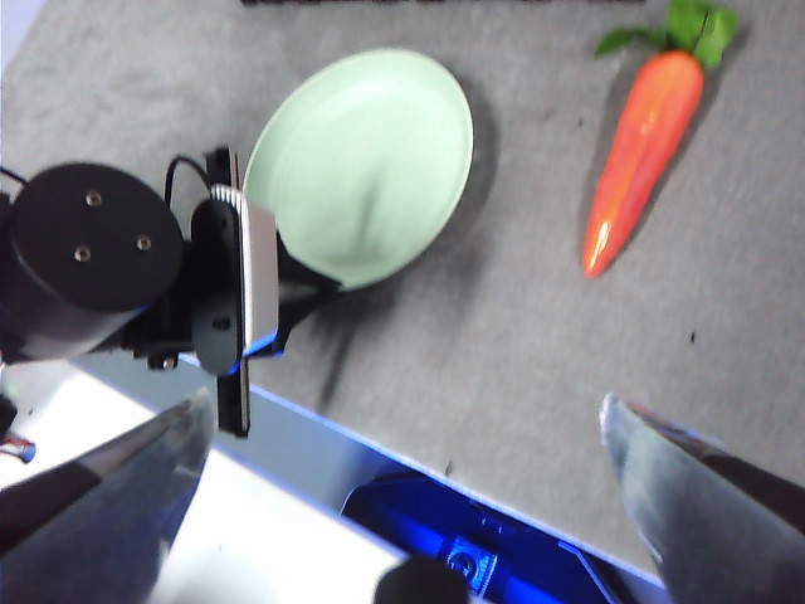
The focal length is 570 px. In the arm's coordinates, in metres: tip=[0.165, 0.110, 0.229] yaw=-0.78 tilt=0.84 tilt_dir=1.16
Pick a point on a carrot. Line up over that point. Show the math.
Carrot: at (663, 100)
Spot straight below the gripper: (551, 490)
Error right in the picture ≈ 0.089 m
Error up in the picture ≈ 0.213 m
Picture right, in the arm's axes = (cos(yaw), sin(yaw)) = (cos(-0.78), sin(-0.78)) = (0.711, -0.703)
Picture up, in the arm's axes = (-sin(yaw), cos(yaw)) = (0.703, 0.711)
Move = error right × picture right + error up × picture up = 0.089 × (0.711, -0.703) + 0.213 × (0.703, 0.711) = (0.213, 0.089) m
New position = tip + move = (0.165, 0.110) + (0.213, 0.089) = (0.378, 0.199) m
Distance to move = √(0.213² + 0.089²) = 0.231 m
Already lined up (within 0.02 m)? 0.231 ≥ 0.02, so no
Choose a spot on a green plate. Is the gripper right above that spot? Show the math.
Green plate: at (359, 169)
Spot straight below the gripper: (551, 490)
Error right in the picture ≈ -0.132 m
Error up in the picture ≈ 0.249 m
Picture right, in the arm's axes = (cos(yaw), sin(yaw)) = (cos(-0.78), sin(-0.78)) = (0.711, -0.703)
Picture up, in the arm's axes = (-sin(yaw), cos(yaw)) = (0.703, 0.711)
Move = error right × picture right + error up × picture up = -0.132 × (0.711, -0.703) + 0.249 × (0.703, 0.711) = (0.081, 0.270) m
New position = tip + move = (0.165, 0.110) + (0.081, 0.270) = (0.246, 0.380) m
Distance to move = √(0.081² + 0.270²) = 0.282 m
Lined up (within 0.02 m)? 0.282 ≥ 0.02, so no
